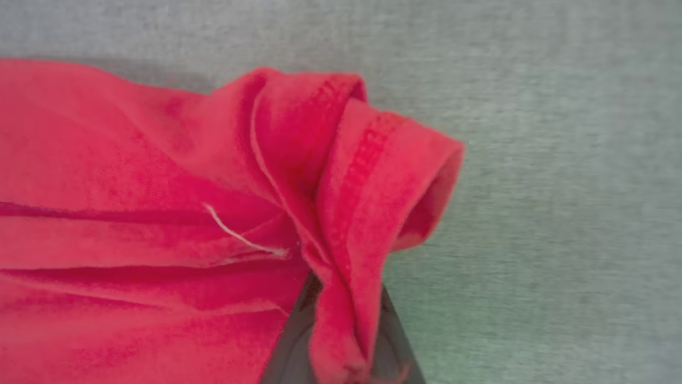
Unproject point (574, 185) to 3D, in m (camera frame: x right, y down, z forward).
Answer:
(0.077, -0.002, 0.108)

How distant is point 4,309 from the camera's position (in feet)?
0.38

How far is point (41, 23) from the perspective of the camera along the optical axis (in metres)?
0.12

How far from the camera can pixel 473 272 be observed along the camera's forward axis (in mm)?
113

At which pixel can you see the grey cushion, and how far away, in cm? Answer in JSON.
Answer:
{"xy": [582, 161], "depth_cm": 10.7}

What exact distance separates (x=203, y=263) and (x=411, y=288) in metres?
0.07

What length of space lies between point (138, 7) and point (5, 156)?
7.6 cm

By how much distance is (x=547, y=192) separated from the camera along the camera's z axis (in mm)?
109

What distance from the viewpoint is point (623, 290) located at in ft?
0.35

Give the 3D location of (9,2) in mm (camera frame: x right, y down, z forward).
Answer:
(-130, -75, 123)

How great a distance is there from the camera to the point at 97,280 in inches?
4.51

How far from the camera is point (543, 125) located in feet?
0.35

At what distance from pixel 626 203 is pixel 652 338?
0.05 meters

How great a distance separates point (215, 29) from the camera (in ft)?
0.38

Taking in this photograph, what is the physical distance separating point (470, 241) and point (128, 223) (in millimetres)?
119

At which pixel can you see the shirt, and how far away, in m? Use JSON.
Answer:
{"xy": [111, 228], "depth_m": 0.114}
